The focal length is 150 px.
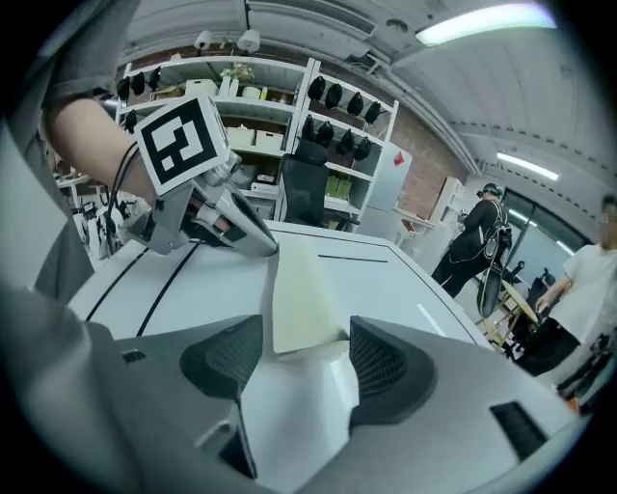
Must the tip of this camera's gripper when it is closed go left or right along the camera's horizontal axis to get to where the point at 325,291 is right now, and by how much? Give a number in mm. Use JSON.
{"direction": "right", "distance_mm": 24}

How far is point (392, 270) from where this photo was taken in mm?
267

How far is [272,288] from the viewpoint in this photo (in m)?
0.162

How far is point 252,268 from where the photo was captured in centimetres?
18.2

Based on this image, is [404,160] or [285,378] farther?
[404,160]

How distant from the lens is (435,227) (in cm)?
240.3

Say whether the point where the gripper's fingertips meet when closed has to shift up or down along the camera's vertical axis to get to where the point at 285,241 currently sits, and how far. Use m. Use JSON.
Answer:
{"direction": "up", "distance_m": 0.057}

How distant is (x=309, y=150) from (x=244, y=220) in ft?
3.498

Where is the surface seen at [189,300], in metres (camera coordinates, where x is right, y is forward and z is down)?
(-0.119, 0.117, 0.056)

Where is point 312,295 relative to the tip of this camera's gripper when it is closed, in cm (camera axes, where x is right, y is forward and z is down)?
(1.1, 2.2, -0.6)

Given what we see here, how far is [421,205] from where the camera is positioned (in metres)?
2.692

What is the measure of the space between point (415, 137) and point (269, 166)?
2640 millimetres

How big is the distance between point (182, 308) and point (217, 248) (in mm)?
107

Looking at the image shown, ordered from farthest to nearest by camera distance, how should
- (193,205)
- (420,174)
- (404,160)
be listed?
1. (420,174)
2. (404,160)
3. (193,205)

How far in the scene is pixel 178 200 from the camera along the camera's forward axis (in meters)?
0.099

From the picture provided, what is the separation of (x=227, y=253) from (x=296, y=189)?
2.966 feet

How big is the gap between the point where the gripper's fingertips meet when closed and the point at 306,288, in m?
0.031

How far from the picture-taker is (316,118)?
108.2 centimetres

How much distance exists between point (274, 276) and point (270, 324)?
6.7 centimetres

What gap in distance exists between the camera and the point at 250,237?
154mm

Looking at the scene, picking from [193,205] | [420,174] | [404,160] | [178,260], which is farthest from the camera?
[420,174]

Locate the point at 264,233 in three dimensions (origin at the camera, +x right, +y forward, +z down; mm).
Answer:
(-53, 174, -13)

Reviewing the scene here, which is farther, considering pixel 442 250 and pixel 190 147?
pixel 442 250

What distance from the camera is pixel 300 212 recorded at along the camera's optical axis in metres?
1.090

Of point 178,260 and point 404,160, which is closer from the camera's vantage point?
point 178,260

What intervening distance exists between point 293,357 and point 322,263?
6.02 inches

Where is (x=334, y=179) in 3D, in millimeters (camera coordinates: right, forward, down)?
(316, 1668, -789)
